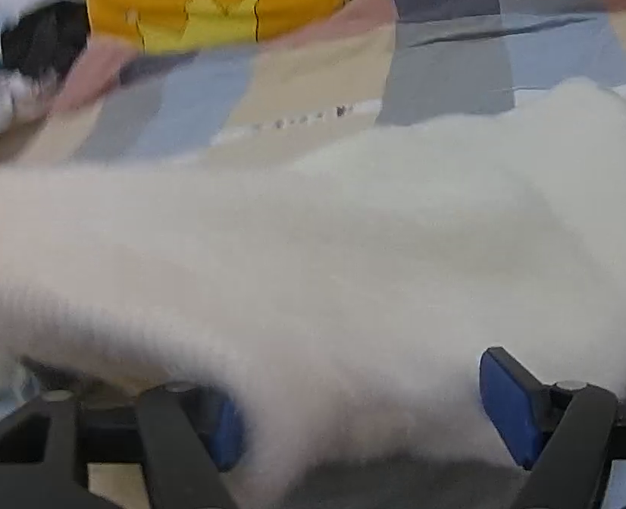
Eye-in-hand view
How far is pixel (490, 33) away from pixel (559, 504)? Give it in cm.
79.1 cm
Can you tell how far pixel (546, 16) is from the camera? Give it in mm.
724 mm
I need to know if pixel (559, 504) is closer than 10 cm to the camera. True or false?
true
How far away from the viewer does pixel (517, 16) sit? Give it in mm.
742 mm
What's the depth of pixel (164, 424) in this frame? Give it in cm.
8.7 cm
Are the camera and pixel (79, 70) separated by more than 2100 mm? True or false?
false
